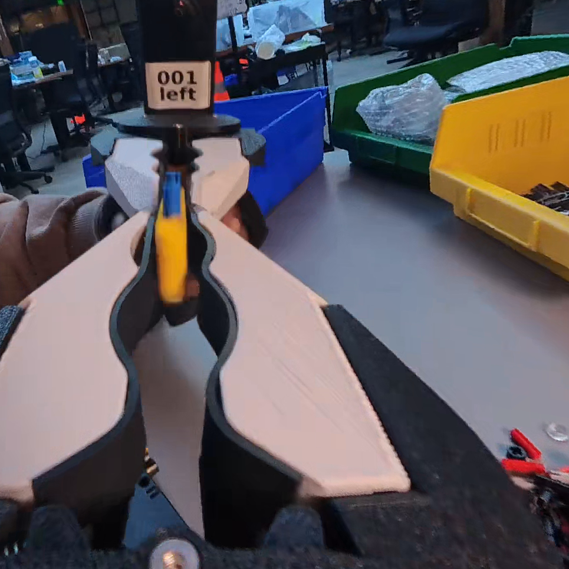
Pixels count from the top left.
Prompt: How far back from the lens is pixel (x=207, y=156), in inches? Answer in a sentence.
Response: The range from the camera to pixel (x=207, y=156) is 8.3 in.

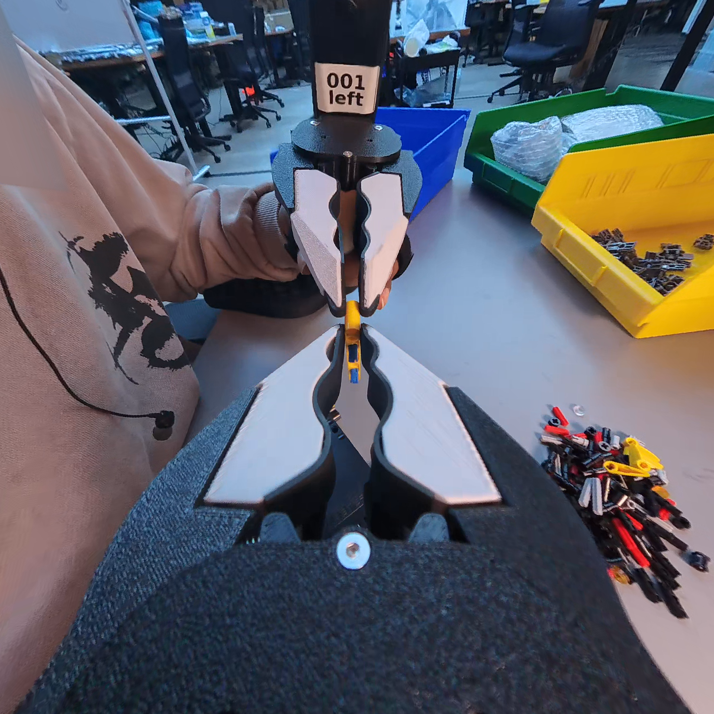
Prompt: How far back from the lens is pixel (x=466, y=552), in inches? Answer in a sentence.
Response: The range from the camera to pixel (x=466, y=552) is 2.0 in.

